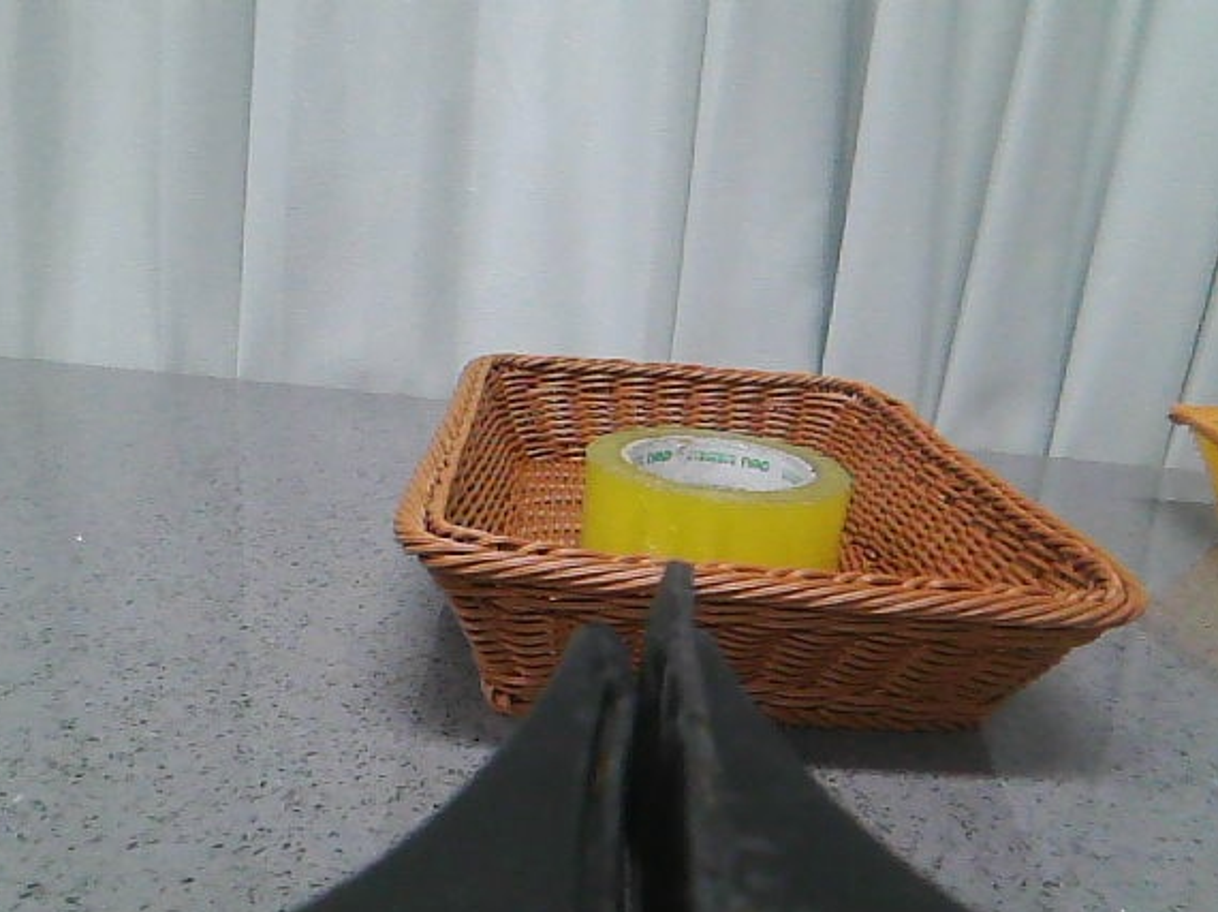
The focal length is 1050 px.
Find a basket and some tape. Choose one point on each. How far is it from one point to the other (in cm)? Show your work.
Basket: at (960, 592), depth: about 31.3 cm
Tape: at (672, 492), depth: about 39.1 cm
Offset in the image plane: about 8.9 cm
Depth offset = 39.1 - 31.3 = 7.8 cm
Distance = sqrt(offset in the image plane^2 + depth offset^2) = sqrt(8.9^2 + 7.8^2) = 11.8 cm
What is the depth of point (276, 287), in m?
0.756
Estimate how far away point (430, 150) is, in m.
0.737
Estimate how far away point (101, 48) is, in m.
0.703
